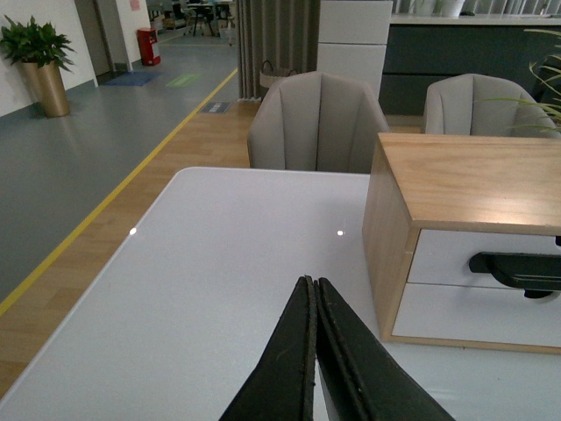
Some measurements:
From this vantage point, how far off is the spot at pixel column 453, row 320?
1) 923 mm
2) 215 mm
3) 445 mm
3
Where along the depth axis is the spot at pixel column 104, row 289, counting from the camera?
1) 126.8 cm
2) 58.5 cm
2
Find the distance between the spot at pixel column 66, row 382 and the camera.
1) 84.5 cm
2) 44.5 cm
2
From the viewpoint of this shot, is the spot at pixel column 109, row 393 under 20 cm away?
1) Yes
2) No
2
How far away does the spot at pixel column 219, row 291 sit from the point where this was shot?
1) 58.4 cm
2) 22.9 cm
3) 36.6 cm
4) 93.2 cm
1
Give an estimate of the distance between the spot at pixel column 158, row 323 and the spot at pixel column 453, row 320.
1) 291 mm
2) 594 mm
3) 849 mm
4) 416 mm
4
